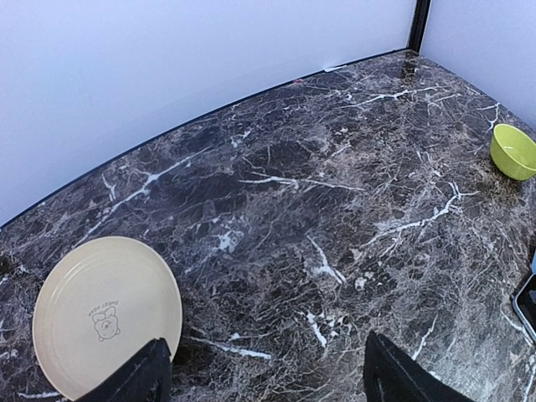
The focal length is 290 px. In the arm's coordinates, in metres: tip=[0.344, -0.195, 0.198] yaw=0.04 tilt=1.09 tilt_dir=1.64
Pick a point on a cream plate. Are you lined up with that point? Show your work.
Cream plate: at (109, 299)
Spot straight below the gripper: (276, 381)
Gap right in the picture ~ -0.190 m
Gap up in the picture ~ 0.078 m
Picture right, in the arm's axes = (cos(yaw), sin(yaw)) = (cos(0.04), sin(0.04)) = (0.999, 0.040)
Picture up, in the arm's axes = (-sin(yaw), cos(yaw)) = (-0.040, 0.999)
Move = gap right * picture right + gap up * picture up = -0.190 * (0.999, 0.040) + 0.078 * (-0.040, 0.999) = (-0.193, 0.070) m
New position = tip + move = (0.344, -0.195) + (-0.193, 0.070) = (0.151, -0.125) m
Length of the move = sqrt((-0.193)**2 + 0.070**2) = 0.205 m
Lined up (within 0.02 m)? 0.205 >= 0.02, so no
